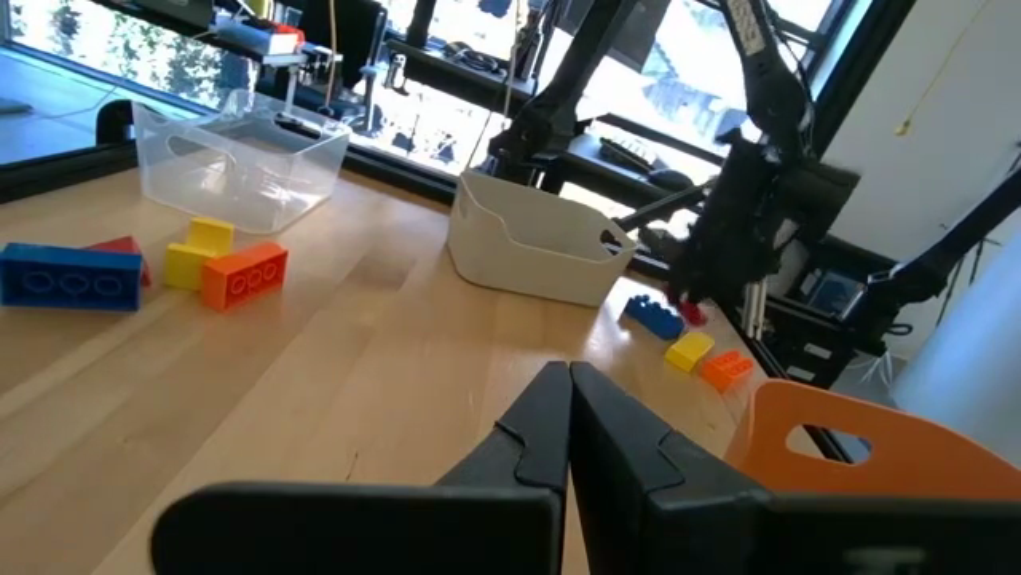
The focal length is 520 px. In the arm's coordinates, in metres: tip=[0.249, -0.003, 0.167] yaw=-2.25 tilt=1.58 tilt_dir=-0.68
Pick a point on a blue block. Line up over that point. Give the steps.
Blue block: at (69, 278)
Going straight down, the gripper lands: below the picture
Error right in the picture ≈ -0.255 m
Error up in the picture ≈ 0.206 m
Picture right, in the arm's axes = (cos(yaw), sin(yaw)) = (cos(-2.25), sin(-2.25)) = (-0.628, -0.778)
Picture up, in the arm's axes = (-sin(yaw), cos(yaw)) = (0.778, -0.628)
Move = error right · picture right + error up · picture up = -0.255 · (-0.628, -0.778) + 0.206 · (0.778, -0.628) = (0.320, 0.069) m
New position = tip + move = (0.249, -0.003) + (0.320, 0.069) = (0.569, 0.066) m
Distance to move = √(0.320² + 0.069²) = 0.327 m
Lined up before the move (within 0.02 m)? 0.327 ≥ 0.02, so no
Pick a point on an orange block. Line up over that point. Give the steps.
Orange block: at (243, 273)
Going straight down, the gripper lands: below the picture
Error right in the picture ≈ -0.180 m
Error up in the picture ≈ 0.269 m
Picture right, in the arm's axes = (cos(yaw), sin(yaw)) = (cos(-2.25), sin(-2.25)) = (-0.628, -0.778)
Picture up, in the arm's axes = (-sin(yaw), cos(yaw)) = (0.778, -0.628)
Move = error right · picture right + error up · picture up = -0.180 · (-0.628, -0.778) + 0.269 · (0.778, -0.628) = (0.322, -0.029) m
New position = tip + move = (0.249, -0.003) + (0.322, -0.029) = (0.571, -0.032) m
Distance to move = √(0.322² + (-0.029)²) = 0.323 m
Lined up before the move (within 0.02 m)? 0.323 ≥ 0.02, so no
